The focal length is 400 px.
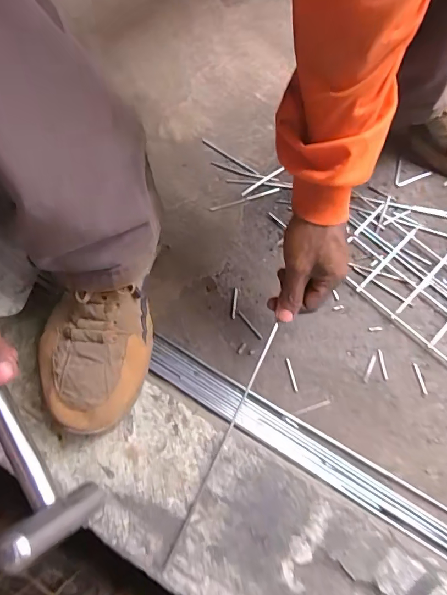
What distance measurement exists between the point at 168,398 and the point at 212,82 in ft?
1.69

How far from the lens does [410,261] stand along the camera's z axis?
21.09 inches

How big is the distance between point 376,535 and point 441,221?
1.375 ft

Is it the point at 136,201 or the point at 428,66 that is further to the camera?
the point at 428,66

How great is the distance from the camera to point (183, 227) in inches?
22.13

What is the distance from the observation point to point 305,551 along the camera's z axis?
35.0 centimetres

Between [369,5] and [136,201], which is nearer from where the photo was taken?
[369,5]

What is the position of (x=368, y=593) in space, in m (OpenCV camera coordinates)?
(0.125, 0.256, 0.337)

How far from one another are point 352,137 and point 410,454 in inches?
14.17

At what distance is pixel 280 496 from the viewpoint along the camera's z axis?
368 mm

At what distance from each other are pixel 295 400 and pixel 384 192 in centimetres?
32.8

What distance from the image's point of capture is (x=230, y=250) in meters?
0.56

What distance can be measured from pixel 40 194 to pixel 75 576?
40.7cm

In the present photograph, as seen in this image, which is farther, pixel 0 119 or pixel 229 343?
pixel 229 343

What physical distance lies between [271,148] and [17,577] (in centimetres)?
60.6

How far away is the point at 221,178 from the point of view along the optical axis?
0.59m

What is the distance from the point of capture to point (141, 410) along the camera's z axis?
40.1 cm

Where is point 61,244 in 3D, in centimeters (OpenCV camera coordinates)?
(-11.2, -3.6, 27.9)

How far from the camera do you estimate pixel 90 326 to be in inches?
14.78

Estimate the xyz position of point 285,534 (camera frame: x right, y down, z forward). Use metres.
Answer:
(0.056, 0.215, 0.357)

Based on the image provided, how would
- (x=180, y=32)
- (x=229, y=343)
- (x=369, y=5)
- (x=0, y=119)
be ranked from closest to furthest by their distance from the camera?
1. (x=0, y=119)
2. (x=369, y=5)
3. (x=229, y=343)
4. (x=180, y=32)

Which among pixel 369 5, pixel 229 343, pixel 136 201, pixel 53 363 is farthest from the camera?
pixel 229 343

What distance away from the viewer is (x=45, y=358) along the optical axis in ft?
1.26
